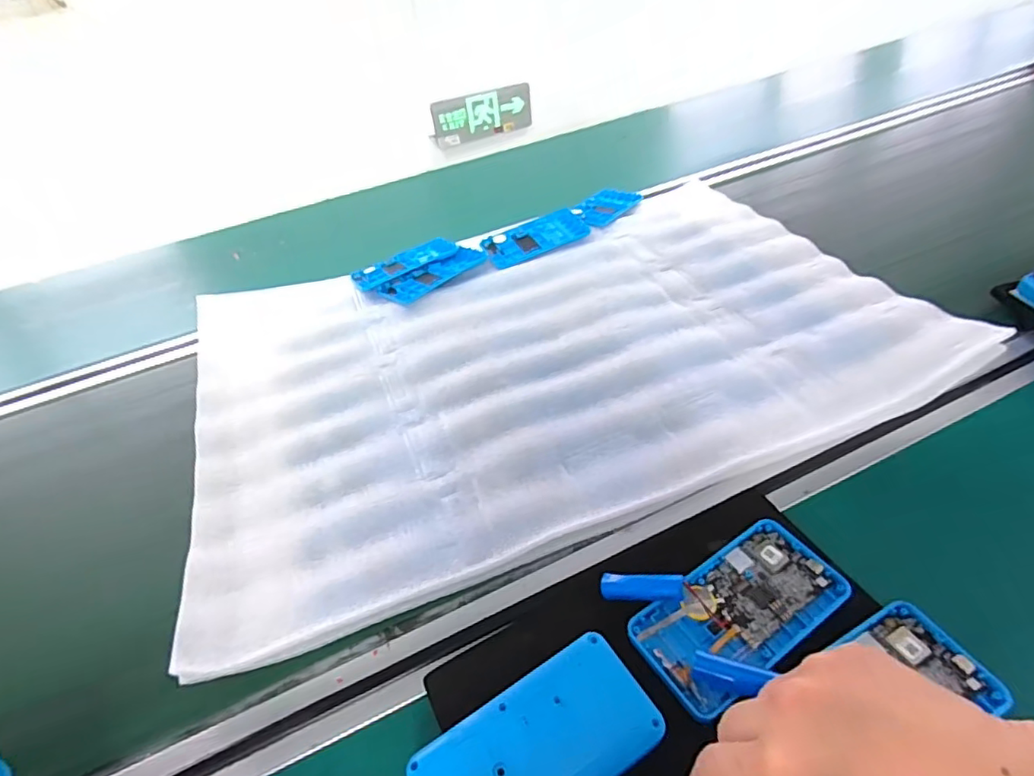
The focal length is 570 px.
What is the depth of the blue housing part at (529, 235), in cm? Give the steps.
Opposite edges: (488, 257), (584, 220)
Actual size ~ 11.8 cm
Size in the image = sqrt((584 - 488)**2 + (257 - 220)**2) = 103 px
Depth = focal length * actual size / size in the image = 570 * 11.8 / 103 = 65.3 cm
